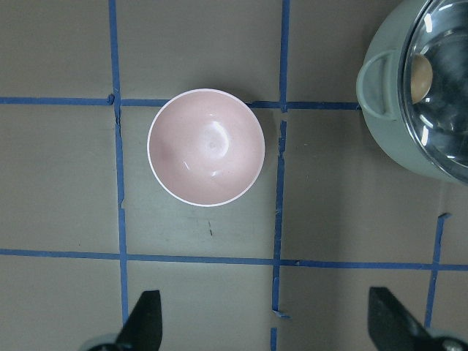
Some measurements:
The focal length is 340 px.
Ignoring left-right and up-down, how far ahead of the fingers along the gripper's pointing direction is the lid at [434, 83] (cm)? Approximately 28.5 cm
Compute the left/right, up/down and forward/back components of the move to the round pink bowl at [205, 146], in the hand frame. Give it in cm. Left by 5.8 cm / up by 6.3 cm / forward by 33.7 cm
Say the move that gets the fingers lined up with the lid at [434, 83]. Give it in cm. Right by 23.5 cm / up by 14.3 cm
